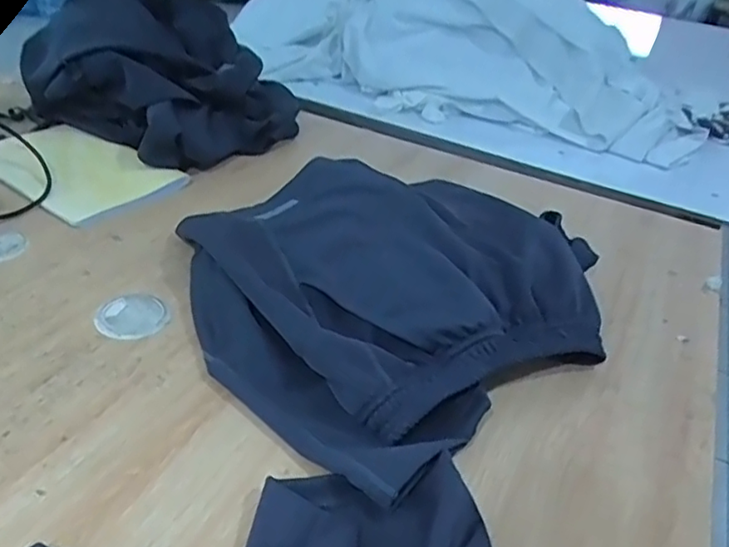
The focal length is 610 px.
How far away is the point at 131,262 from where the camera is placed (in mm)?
645

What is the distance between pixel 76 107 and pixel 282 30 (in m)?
0.607

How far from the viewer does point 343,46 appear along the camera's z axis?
1.233 m

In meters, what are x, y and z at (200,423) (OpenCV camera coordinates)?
(-0.129, 0.118, 0.479)

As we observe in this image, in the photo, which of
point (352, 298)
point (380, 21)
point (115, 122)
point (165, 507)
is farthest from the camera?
point (380, 21)

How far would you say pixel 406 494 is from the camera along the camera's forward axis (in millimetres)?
425

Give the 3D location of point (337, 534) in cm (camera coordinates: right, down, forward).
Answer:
(-1.7, 16.5, 39.2)

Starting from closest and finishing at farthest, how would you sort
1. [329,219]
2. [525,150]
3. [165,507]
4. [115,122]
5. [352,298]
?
[165,507] < [352,298] < [329,219] < [115,122] < [525,150]

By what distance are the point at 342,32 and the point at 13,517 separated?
109.5 cm

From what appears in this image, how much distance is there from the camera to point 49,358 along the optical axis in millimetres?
510

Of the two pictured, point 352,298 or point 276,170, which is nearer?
point 352,298

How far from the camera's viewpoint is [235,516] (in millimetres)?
410

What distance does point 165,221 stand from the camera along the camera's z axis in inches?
28.03

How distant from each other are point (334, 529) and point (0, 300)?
1.280 ft

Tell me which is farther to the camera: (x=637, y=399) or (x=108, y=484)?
(x=637, y=399)

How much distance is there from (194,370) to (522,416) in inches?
10.98

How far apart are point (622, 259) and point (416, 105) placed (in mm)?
527

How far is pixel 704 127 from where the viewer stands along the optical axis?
1149 mm

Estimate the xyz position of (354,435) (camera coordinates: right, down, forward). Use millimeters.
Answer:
(-8, 122, 468)

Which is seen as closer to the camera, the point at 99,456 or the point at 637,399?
the point at 99,456

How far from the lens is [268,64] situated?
1315 mm

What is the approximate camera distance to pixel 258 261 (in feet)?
1.887

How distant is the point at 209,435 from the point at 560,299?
1.127 ft
